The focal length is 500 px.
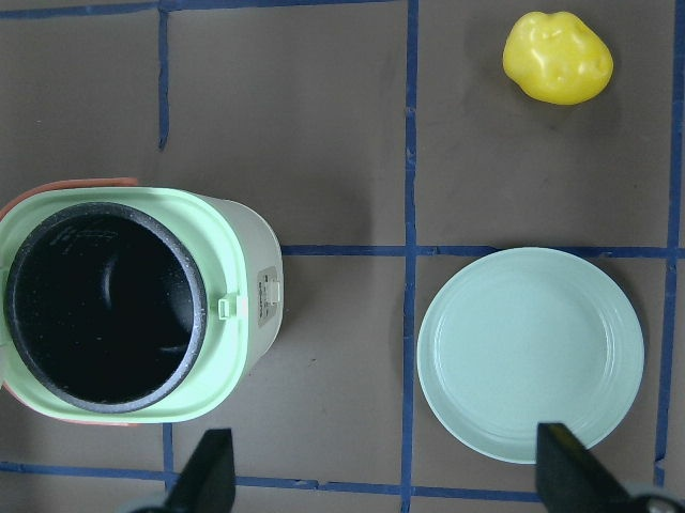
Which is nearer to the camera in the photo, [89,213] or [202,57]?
[89,213]

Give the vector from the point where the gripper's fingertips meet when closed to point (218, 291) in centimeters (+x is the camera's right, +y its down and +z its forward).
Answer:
(-9.6, -3.4, 17.5)

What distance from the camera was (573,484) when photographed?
12.3cm

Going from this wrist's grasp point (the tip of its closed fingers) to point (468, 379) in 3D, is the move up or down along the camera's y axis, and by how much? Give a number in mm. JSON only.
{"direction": "down", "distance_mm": 61}

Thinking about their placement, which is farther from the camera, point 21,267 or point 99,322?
point 99,322

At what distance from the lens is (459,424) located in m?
0.475

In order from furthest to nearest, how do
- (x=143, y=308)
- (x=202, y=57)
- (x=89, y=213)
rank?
(x=202, y=57), (x=143, y=308), (x=89, y=213)

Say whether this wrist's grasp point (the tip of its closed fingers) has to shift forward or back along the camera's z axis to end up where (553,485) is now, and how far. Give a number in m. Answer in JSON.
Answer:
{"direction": "back", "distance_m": 0.025}

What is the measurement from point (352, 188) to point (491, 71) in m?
0.168

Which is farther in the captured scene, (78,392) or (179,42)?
(179,42)

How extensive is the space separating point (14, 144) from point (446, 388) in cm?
50.6

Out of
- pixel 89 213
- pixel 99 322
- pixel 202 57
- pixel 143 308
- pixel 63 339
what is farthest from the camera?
pixel 202 57

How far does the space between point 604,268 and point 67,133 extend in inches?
21.49

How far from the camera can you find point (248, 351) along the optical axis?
1.130 feet

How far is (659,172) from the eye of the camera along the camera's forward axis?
0.454 metres

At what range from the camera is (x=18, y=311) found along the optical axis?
1.130ft

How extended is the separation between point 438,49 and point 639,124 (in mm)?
196

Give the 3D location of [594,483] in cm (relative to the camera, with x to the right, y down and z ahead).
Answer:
(5.7, 5.2, 11.3)

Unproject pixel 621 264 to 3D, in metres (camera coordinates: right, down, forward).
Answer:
(0.258, 0.007, 0.463)

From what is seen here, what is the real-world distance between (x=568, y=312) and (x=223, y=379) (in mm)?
319

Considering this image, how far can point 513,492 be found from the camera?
0.489 meters

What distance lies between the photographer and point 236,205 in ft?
1.387

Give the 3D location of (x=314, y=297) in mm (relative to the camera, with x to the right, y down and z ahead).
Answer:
(-30, 41, 495)

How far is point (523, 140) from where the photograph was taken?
464mm

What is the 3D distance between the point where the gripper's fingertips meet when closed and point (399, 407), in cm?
35.0

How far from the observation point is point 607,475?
0.379 feet

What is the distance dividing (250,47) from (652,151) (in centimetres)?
38.8
